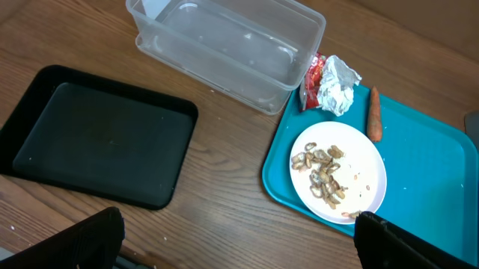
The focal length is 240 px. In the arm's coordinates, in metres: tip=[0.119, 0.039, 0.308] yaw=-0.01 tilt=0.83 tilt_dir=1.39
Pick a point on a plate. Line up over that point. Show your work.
Plate: pixel (360, 175)
Where the gripper would land: (202, 223)
Error right in the image ~ 0.283 m
Error up in the image ~ 0.086 m
Image right, in the arm's axes = (cos(yaw), sin(yaw)) = (cos(-0.01), sin(-0.01)) = (1.000, -0.010)
Image up, in the arm's axes = (-sin(yaw), cos(yaw)) = (0.010, 1.000)
Move = error right * image right + error up * image up = 0.283 * (1.000, -0.010) + 0.086 * (0.010, 1.000) = (0.284, 0.083) m
New position = tip + move = (0.119, 0.039) + (0.284, 0.083) = (0.403, 0.122) m
Distance to move = sqrt(0.284**2 + 0.083**2) = 0.296 m
Lined up already (within 0.02 m)? 0.296 >= 0.02, so no
